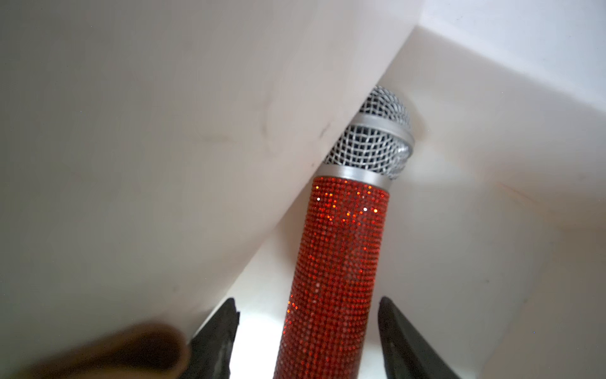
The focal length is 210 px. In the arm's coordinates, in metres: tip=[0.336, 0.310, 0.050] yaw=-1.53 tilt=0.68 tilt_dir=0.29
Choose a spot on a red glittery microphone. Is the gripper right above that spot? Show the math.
Red glittery microphone: pixel (341, 262)
Spot straight below the gripper: (306, 309)
Gap right in the image ≈ 0.016 m
Gap up in the image ≈ 0.020 m
Image right, in the arm's axes = (cos(yaw), sin(yaw)) = (cos(-1.53), sin(-1.53)) = (0.041, -0.999)
Image up, in the arm's axes = (-sin(yaw), cos(yaw)) = (0.999, 0.041)
Move = gap right · image right + gap up · image up = 0.016 · (0.041, -0.999) + 0.020 · (0.999, 0.041) = (0.021, -0.015) m
New position = tip + move = (0.336, 0.310) + (0.021, -0.015) = (0.357, 0.295) m
Distance to move = √(0.021² + (-0.015)²) = 0.026 m
Lined up (within 0.02 m)? 0.026 ≥ 0.02, so no
